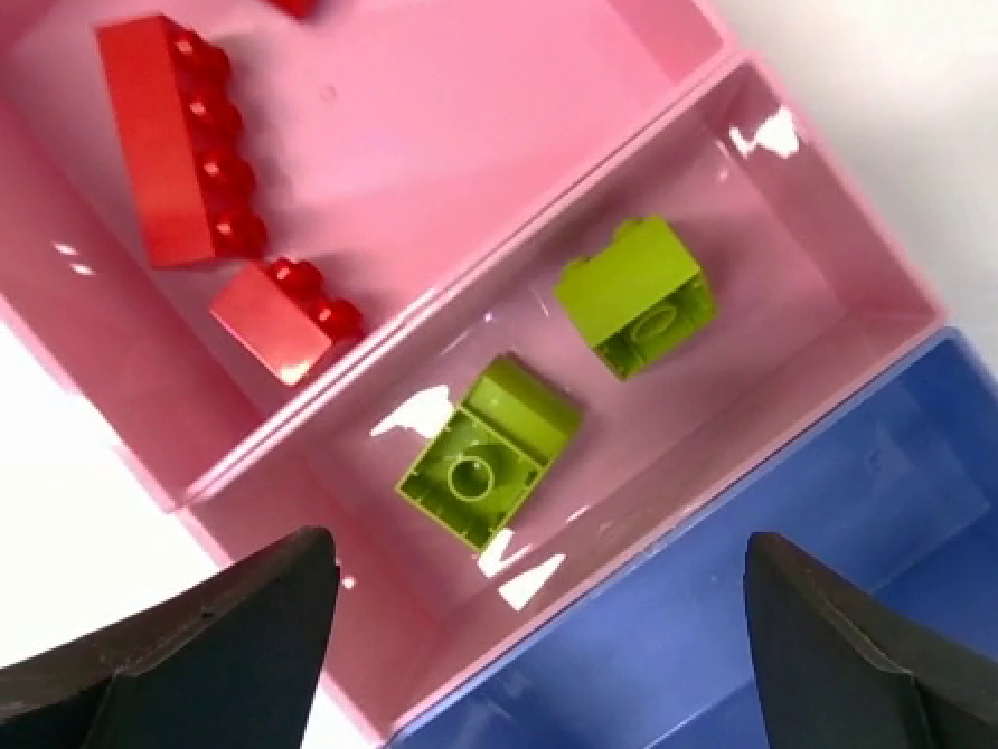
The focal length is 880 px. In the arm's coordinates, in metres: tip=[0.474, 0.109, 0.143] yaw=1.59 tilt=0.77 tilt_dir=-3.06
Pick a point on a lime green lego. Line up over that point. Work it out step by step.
Lime green lego: at (513, 423)
Going straight down, the gripper lands at: (578, 459)
Offset right in the picture: about -0.017 m
Offset up in the picture: about 0.012 m
Picture right, in the arm's axes = (cos(yaw), sin(yaw)) = (cos(1.59), sin(1.59)) = (-0.019, 1.000)
Picture up, in the arm's axes = (-sin(yaw), cos(yaw)) = (-1.000, -0.019)
Move = offset right * picture right + offset up * picture up = -0.017 * (-0.019, 1.000) + 0.012 * (-1.000, -0.019) = (-0.012, -0.017) m
Goal = tip + move = (0.474, 0.109) + (-0.012, -0.017) = (0.462, 0.092) m
Distance to move = sqrt((-0.012)^2 + (-0.017)^2) = 0.021 m
Lined up before moving (within 0.02 m)? 0.021 >= 0.02, so no
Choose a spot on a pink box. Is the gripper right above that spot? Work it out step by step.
Pink box: at (509, 81)
Going straight down, the gripper lands at: (578, 459)
Offset right in the picture: about -0.021 m
Offset up in the picture: about 0.110 m
Picture right, in the arm's axes = (cos(yaw), sin(yaw)) = (cos(1.59), sin(1.59)) = (-0.019, 1.000)
Picture up, in the arm's axes = (-sin(yaw), cos(yaw)) = (-1.000, -0.019)
Move = offset right * picture right + offset up * picture up = -0.021 * (-0.019, 1.000) + 0.110 * (-1.000, -0.019) = (-0.110, -0.023) m
Goal = tip + move = (0.474, 0.109) + (-0.110, -0.023) = (0.364, 0.086) m
Distance to move = sqrt((-0.110)^2 + (-0.023)^2) = 0.112 m
Lined up (within 0.02 m)? 0.112 >= 0.02, so no
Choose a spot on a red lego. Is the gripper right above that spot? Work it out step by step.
Red lego: at (180, 121)
Going straight down, the gripper lands at: (578, 459)
Offset right in the picture: about -0.102 m
Offset up in the picture: about 0.093 m
Picture right, in the arm's axes = (cos(yaw), sin(yaw)) = (cos(1.59), sin(1.59)) = (-0.019, 1.000)
Picture up, in the arm's axes = (-sin(yaw), cos(yaw)) = (-1.000, -0.019)
Move = offset right * picture right + offset up * picture up = -0.102 * (-0.019, 1.000) + 0.093 * (-1.000, -0.019) = (-0.091, -0.104) m
Goal = tip + move = (0.474, 0.109) + (-0.091, -0.104) = (0.383, 0.005) m
Distance to move = sqrt((-0.091)^2 + (-0.104)^2) = 0.138 m
Lined up (within 0.02 m)? 0.138 >= 0.02, so no
